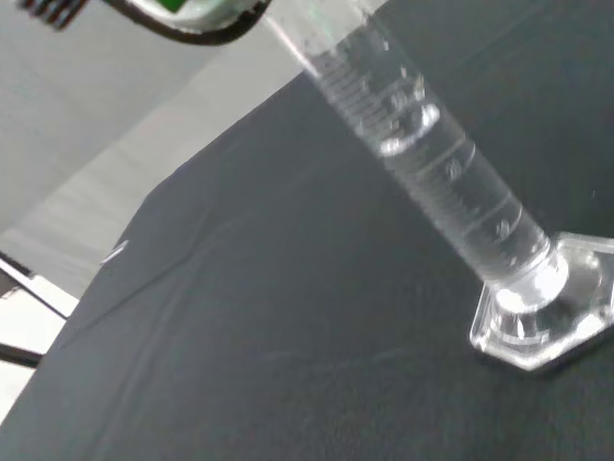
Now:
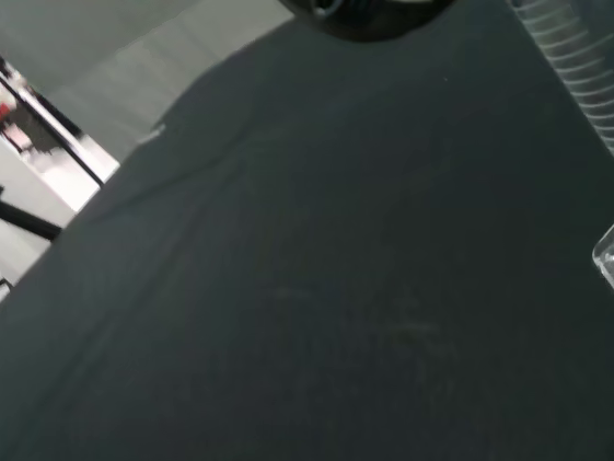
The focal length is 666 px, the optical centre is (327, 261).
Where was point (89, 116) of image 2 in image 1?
[39, 255]
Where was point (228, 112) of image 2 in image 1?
[186, 215]
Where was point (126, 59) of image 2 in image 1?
[70, 194]
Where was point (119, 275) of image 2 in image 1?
[113, 376]
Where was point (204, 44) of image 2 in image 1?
[143, 167]
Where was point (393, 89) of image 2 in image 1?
[335, 164]
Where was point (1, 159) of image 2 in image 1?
out of view
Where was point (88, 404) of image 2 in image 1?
out of view
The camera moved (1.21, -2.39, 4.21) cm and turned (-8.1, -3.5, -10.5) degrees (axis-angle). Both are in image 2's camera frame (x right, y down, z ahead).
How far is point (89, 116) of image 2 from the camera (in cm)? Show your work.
Same point in image 1: (39, 255)
Lens distortion: small
With the camera's turn undone = (39, 255) rotated by (8.1, 3.5, 10.5) degrees = (96, 113)
Shift in x = 96 - 89 = 7 px, too small to triangulate
Depth: about 216.5 cm
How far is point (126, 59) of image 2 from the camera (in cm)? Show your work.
Same point in image 1: (70, 194)
Lens distortion: small
With the camera's turn undone = (70, 194) rotated by (8.1, 3.5, 10.5) degrees = (134, 57)
Shift in x = 134 - 126 = 8 px, too small to triangulate
Depth: about 196.7 cm
